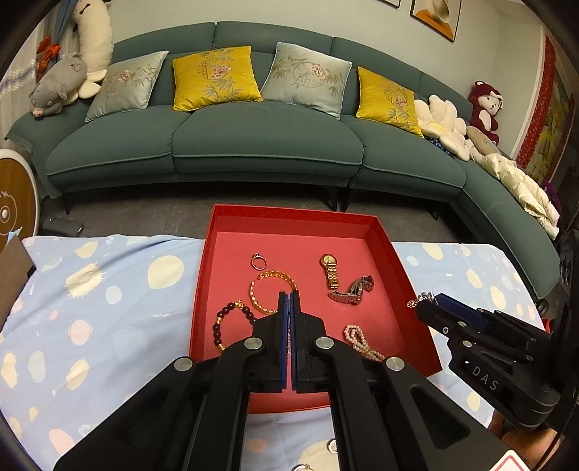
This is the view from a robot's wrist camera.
[request] Point x=165, y=199 or point x=387, y=221, which one's closer? Reply in plain English.
[reply] Point x=165, y=199 is nearer the lens.
[request] Compared with point x=142, y=141, is point x=152, y=100 closer to the camera? Yes or no?
[reply] no
[request] How much distance separates the camera from point x=320, y=200? No need to be exact. Reply in plain English.
[reply] Around 108 cm.
